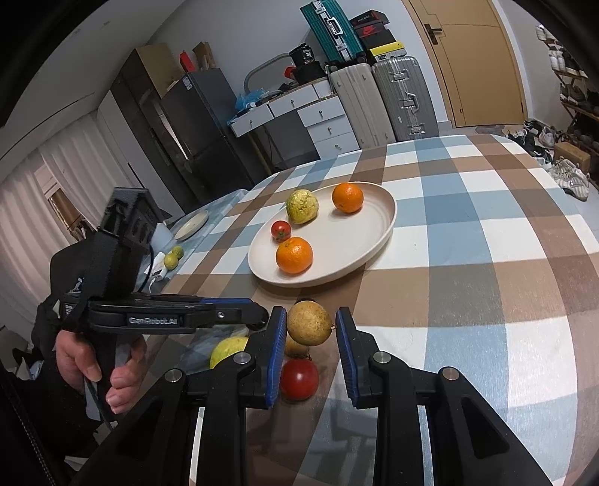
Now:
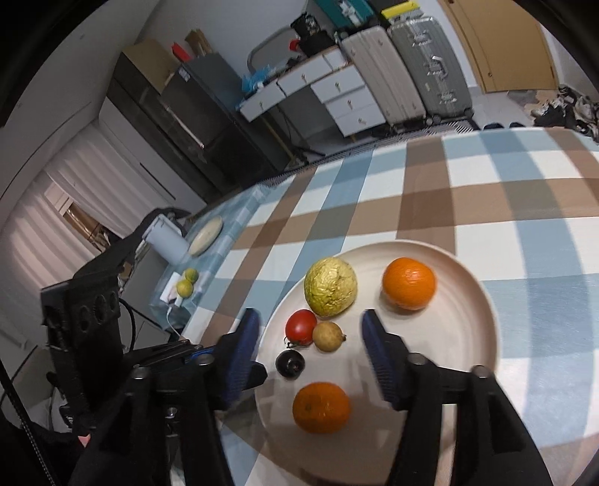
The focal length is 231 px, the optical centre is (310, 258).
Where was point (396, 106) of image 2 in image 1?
[370, 136]
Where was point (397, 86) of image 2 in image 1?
[374, 118]
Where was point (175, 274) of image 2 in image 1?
[161, 253]
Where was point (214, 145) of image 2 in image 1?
[201, 156]
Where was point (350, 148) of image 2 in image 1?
hidden
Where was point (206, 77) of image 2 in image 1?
[205, 89]
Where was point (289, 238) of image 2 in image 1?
[273, 202]
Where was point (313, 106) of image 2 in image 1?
[296, 131]
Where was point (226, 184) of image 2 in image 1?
[206, 195]
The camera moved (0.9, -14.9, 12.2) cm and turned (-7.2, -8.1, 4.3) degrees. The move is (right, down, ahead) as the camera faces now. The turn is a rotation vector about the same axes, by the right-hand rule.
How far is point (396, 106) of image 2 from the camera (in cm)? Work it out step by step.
Match in image 1: (370, 136)
Lens distortion: too large to triangulate
Estimated depth ≈ 131.2 cm
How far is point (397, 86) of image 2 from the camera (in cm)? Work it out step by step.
Match in image 1: (374, 118)
Lens distortion: too large to triangulate
Estimated depth ≈ 117.1 cm
